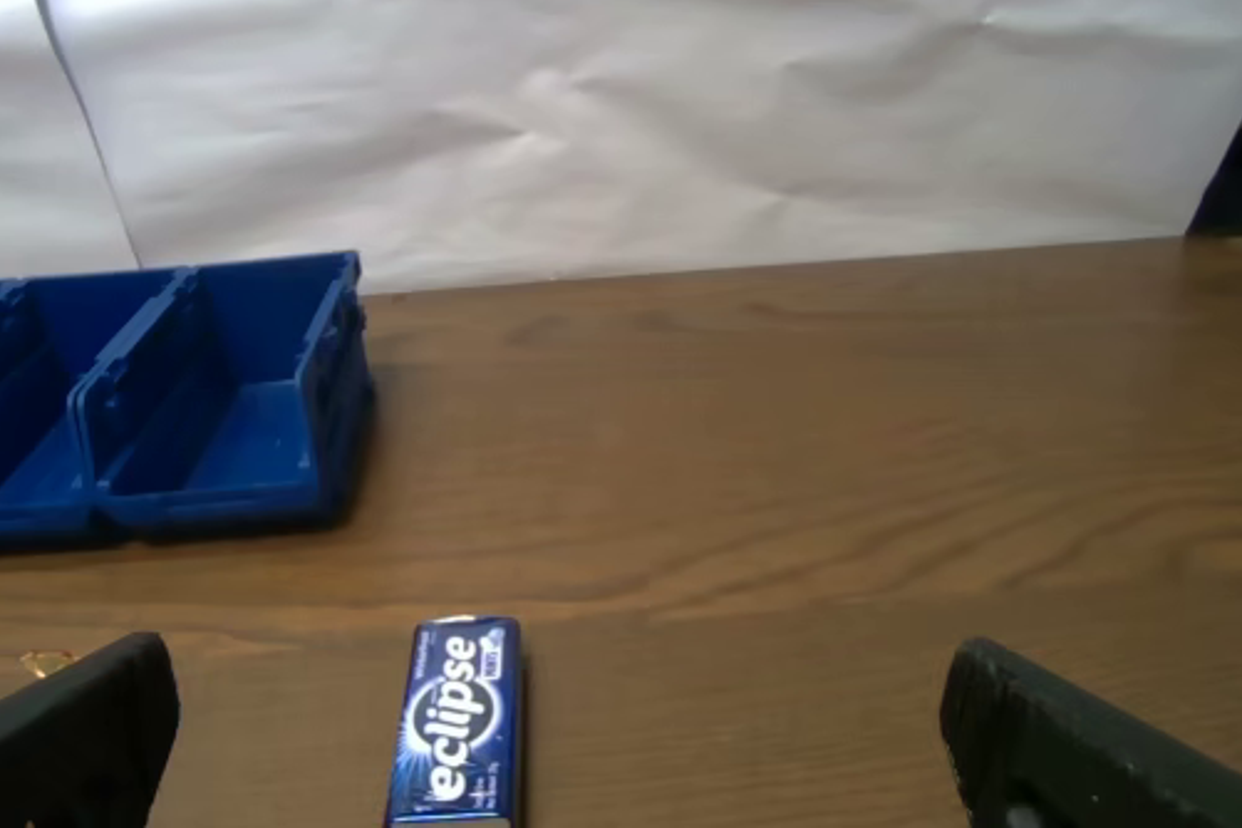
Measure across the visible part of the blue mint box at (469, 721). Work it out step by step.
Real span ≈ 3.8 cm
Edge pixels: (403, 719), (522, 723)
Apparent span = √((522 - 403)² + (723 - 719)²) = 119 px
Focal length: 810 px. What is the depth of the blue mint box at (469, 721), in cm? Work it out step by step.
Distance from the camera = focal length × real span / apparent span = 810 × 3.8 / 119 = 25.9 cm
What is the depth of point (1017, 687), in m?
0.08
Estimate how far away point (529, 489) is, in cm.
40.3
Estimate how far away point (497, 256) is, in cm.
60.1
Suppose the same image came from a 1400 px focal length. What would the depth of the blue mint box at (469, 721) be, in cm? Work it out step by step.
Distance from the camera = focal length × real span / apparent span = 1400 × 3.8 / 119 = 44.7 cm
